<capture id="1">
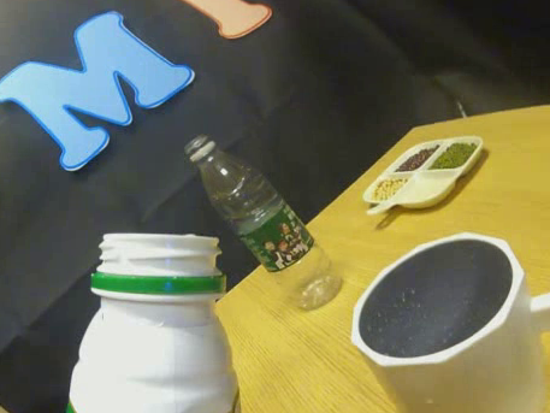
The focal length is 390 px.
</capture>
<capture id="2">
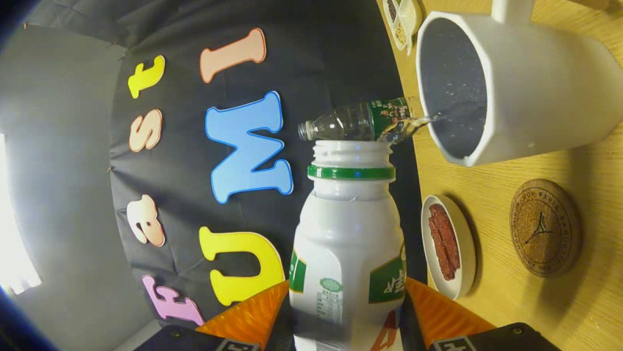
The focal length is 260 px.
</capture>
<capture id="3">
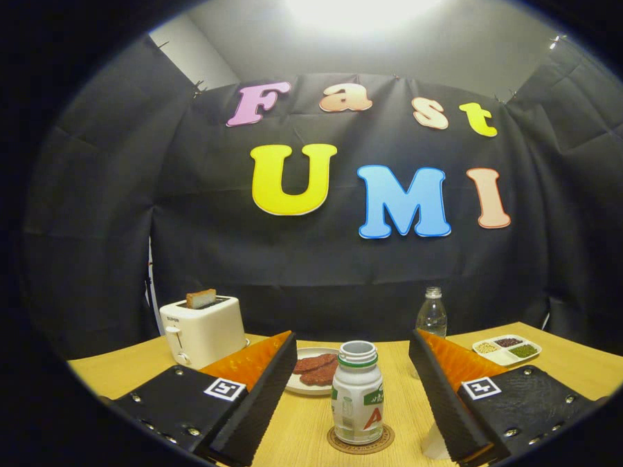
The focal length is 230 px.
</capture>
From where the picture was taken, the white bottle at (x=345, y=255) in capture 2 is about 9.5 cm away.
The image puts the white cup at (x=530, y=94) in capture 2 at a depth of 7.0 cm.
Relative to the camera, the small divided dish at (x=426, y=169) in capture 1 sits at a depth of 62.7 cm.
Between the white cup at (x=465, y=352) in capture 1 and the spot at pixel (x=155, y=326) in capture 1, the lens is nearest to the spot at pixel (x=155, y=326) in capture 1.
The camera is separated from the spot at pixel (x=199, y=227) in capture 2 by 82.3 cm.
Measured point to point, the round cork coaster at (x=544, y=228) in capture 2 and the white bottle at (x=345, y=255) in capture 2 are 19.5 cm apart.
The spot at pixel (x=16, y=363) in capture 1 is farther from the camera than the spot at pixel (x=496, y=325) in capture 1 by 41.9 cm.
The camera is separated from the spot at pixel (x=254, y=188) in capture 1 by 40.5 cm.
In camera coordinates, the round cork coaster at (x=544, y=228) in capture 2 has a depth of 15.0 cm.
